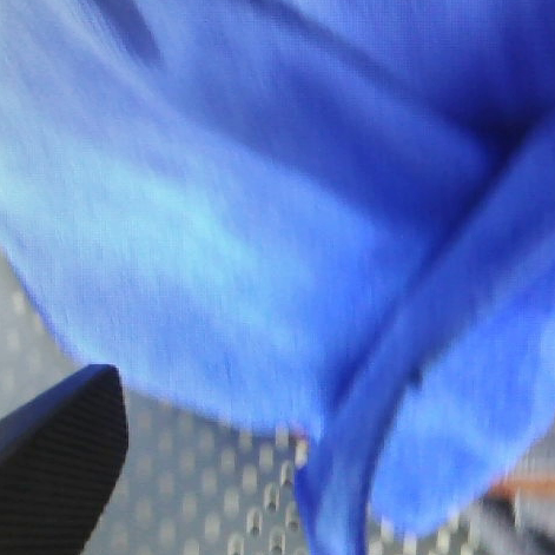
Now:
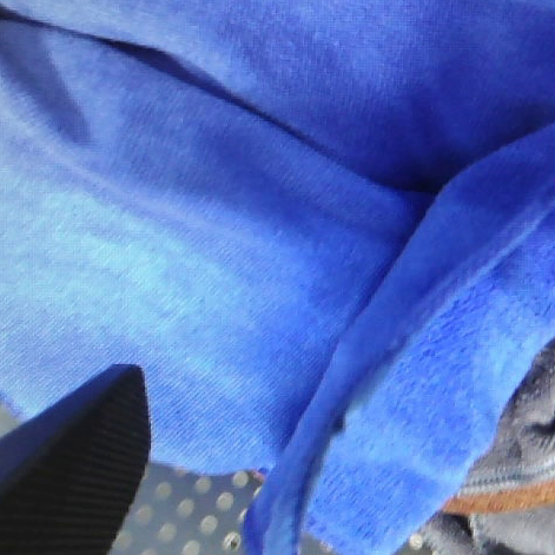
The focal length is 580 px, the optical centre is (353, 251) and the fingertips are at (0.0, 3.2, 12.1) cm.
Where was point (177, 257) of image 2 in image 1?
[239, 202]
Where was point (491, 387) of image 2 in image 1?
out of view
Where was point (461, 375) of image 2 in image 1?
[528, 350]
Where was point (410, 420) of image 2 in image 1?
[471, 393]
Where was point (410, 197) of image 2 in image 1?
[488, 142]
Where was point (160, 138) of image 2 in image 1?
[235, 72]
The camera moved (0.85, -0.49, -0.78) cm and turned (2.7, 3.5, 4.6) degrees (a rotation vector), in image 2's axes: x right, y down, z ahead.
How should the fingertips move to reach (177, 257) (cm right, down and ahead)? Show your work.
In image 1: (239, 202)
Lens distortion: small
Without the rotation = (239, 202) rotated by (-2.7, -3.5, -4.6) degrees = (200, 240)
Parallax in x = 200 − 177 = 23 px
Pixels from centre = 200 − 353 = -153 px
Depth = (focal length × move right − pixels from centre × move ahead) / parallax = (580 × 0.85 − (-153) × (-0.78)) / 23 = (493 − 119.34) / 23 = 373.66 / 23 = 16.2 cm
Right of the camera = (x − centre x) × depth / focal length = (177 − 353) × 16.2 / 580 = -4.9 cm
Down from the camera = (y − centre y) × depth / focal length = (257 − 251) × 16.2 / 580 = 0.2 cm
Offset = (right, down, depth) − fingertips = (-4.9, 0.2, 16.2) − (0.0, 3.2, 12.1) = (-4.9, -3.0, 4.1) cm
Is that point where the fingertips would close? no
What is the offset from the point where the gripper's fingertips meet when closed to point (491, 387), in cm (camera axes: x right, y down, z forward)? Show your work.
In image 1: out of view, so can't triangulate
Depth by eye ≈ 16.4 cm
Right of the camera = (x − centre x) × depth / focal length = (491 − 353) × 16.4 / 580 = 3.9 cm
Down from the camera = (y − centre y) × depth / focal length = (387 − 251) × 16.4 / 580 = 3.8 cm
Offset = (right, down, depth) − fingertips = (3.9, 3.8, 16.4) − (0.0, 3.2, 12.1) = (3.9, 0.6, 4.3) cm
Is that point where the fingertips would close? no
